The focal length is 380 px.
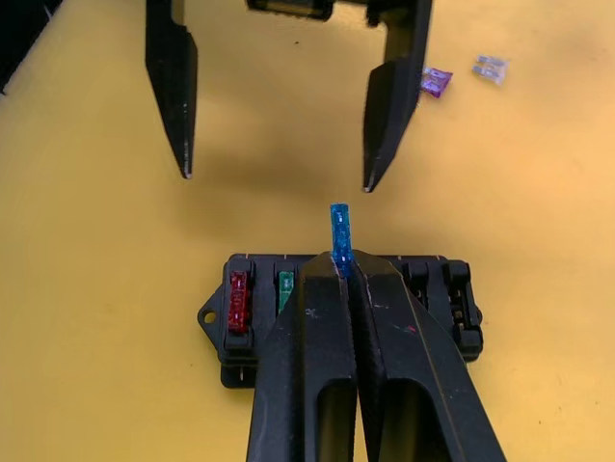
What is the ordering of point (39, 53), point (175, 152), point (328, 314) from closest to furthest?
point (328, 314)
point (175, 152)
point (39, 53)

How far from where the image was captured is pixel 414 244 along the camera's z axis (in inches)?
6.62

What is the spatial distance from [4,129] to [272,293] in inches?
6.00

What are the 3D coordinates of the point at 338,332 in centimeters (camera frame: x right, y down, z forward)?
(0.5, 1.7, 6.3)

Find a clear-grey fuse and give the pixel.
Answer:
[490,67]

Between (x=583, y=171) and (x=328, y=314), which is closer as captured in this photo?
(x=328, y=314)

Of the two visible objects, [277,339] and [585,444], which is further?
[585,444]

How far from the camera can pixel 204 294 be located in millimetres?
150

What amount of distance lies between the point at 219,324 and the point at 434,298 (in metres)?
0.077

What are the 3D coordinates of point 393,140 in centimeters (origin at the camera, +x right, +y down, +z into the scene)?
(3.1, -3.3, 13.5)

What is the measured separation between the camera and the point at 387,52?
0.140 meters

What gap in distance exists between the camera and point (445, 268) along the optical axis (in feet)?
0.459

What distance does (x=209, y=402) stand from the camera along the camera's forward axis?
136 millimetres

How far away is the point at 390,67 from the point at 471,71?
0.112 metres

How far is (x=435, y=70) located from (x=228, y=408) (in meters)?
0.190

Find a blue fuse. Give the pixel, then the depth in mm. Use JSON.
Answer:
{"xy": [341, 236], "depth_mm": 102}

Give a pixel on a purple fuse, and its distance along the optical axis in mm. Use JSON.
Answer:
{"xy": [437, 82], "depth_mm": 195}

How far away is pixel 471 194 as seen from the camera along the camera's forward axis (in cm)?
18.2

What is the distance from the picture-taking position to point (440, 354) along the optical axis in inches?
2.49

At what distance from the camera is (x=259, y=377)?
0.201 feet
